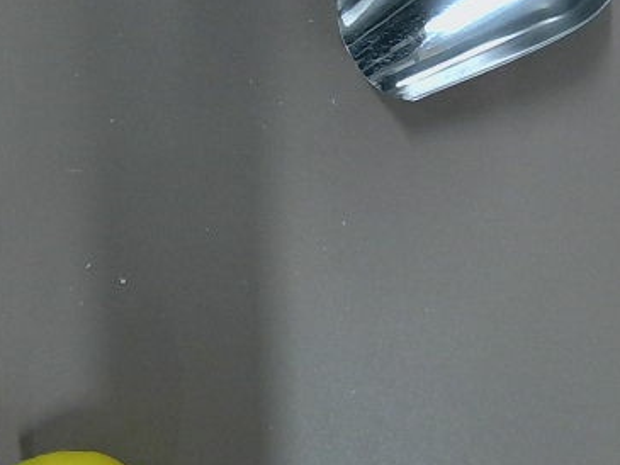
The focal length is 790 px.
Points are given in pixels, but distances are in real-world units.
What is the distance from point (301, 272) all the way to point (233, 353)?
5.5cm

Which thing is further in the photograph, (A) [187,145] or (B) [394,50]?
(A) [187,145]

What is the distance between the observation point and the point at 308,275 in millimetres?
410

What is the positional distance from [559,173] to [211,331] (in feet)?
0.646

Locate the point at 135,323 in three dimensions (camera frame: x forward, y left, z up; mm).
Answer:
(420, 90, -47)

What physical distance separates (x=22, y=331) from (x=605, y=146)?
316 millimetres

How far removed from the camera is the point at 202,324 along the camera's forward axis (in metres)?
0.417

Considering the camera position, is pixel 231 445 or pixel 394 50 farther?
pixel 231 445

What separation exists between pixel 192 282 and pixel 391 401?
0.392 ft

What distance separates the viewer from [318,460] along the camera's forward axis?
41.6 cm

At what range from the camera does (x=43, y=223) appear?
0.421m

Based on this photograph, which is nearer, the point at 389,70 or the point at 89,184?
the point at 389,70

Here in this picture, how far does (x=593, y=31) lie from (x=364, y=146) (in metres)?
0.132

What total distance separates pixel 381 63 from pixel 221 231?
11.9 cm

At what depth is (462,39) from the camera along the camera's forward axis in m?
0.375

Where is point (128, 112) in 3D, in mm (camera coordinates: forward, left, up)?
(412, 94, 62)

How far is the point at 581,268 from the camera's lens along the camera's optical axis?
396 millimetres

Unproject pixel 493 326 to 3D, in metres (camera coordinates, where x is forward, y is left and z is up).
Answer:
(0.402, -0.094, -0.048)

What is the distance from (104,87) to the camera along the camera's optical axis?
41.3 cm

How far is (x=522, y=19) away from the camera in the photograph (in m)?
0.368

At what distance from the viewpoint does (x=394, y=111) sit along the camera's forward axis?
0.399 m
